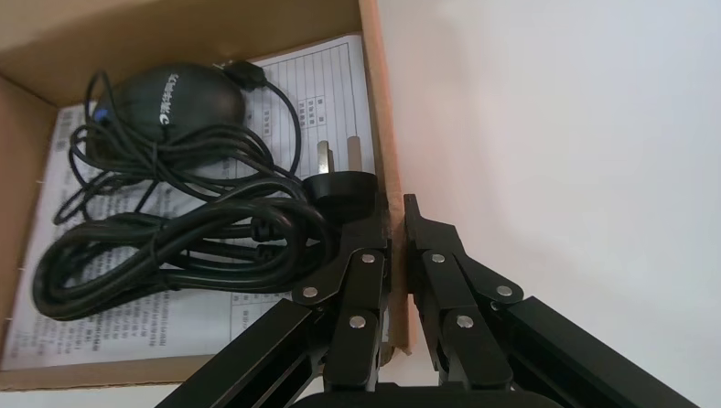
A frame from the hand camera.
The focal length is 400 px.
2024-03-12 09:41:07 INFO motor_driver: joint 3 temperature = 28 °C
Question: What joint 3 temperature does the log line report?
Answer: 28 °C

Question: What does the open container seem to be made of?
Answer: It seems to be made of brown cardboard.

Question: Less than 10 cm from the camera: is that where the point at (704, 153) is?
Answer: No

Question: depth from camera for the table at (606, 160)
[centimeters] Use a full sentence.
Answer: From the viewpoint of this photo, the table at (606, 160) is 18.3 cm away.

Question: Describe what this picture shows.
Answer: A black robot gripper holds the edge of an open box that contains a bundled black cable with a plug, a dark rounded device with a cord, and printed paper.

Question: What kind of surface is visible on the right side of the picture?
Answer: A plain white surface

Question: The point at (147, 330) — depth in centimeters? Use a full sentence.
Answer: From where the picture was taken, the point at (147, 330) is about 21.6 cm away.

